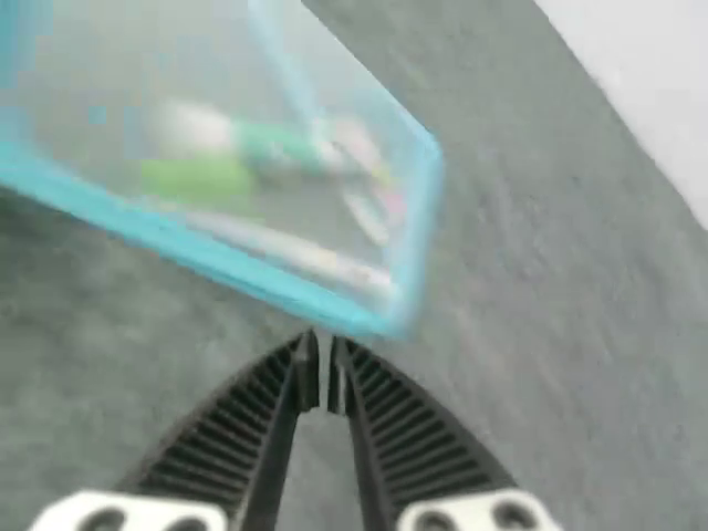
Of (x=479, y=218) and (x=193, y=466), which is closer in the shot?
(x=193, y=466)

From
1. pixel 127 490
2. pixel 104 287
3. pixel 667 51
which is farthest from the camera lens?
pixel 667 51

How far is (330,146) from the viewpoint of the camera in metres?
0.286

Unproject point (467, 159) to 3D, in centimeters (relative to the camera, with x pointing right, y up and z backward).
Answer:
(7.0, 7.2, -33.9)

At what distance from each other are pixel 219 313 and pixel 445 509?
0.627 feet

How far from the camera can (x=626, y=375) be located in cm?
34.5

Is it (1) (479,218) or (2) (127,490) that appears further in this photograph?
(1) (479,218)

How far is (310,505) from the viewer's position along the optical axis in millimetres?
239

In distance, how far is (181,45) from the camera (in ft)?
0.895

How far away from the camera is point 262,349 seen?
0.250m

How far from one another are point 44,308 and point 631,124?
44.1 centimetres

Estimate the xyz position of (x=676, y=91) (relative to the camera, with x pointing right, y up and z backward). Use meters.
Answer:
(0.259, 0.145, -0.415)

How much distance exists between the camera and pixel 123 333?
227 mm

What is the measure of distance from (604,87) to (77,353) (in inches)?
16.83

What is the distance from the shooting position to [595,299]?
1.156ft

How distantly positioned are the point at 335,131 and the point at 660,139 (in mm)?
301

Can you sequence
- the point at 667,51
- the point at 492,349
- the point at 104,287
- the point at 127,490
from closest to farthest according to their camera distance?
1. the point at 127,490
2. the point at 104,287
3. the point at 492,349
4. the point at 667,51

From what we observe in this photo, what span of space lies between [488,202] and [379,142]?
3.42 inches

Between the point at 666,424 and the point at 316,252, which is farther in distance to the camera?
the point at 666,424

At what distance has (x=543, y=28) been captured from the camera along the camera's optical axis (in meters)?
0.409

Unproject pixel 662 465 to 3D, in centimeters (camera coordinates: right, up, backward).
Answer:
(20.1, -13.4, -33.7)

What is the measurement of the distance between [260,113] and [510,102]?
0.639 ft

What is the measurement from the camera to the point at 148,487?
0.079 meters
